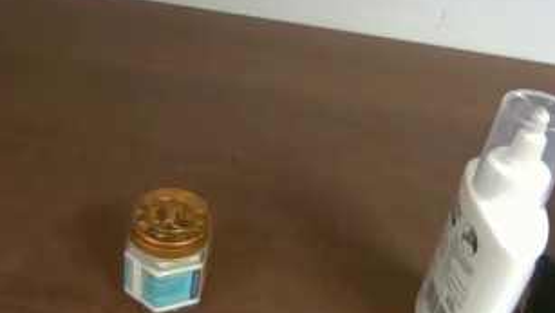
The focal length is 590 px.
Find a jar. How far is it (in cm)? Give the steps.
Pixel: (170, 225)
Edges: (158, 312), (176, 189)
Apparent span = √((176 − 158)² + (312 − 189)²) = 124 px
Actual span ≈ 6.0 cm
Depth = focal length × actual span / apparent span = 590 × 6.0 / 124 = 28.5 cm
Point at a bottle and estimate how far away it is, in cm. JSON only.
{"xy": [492, 243], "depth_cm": 23.1}
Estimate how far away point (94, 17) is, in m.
0.595
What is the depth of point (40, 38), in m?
0.537
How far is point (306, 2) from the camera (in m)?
0.630
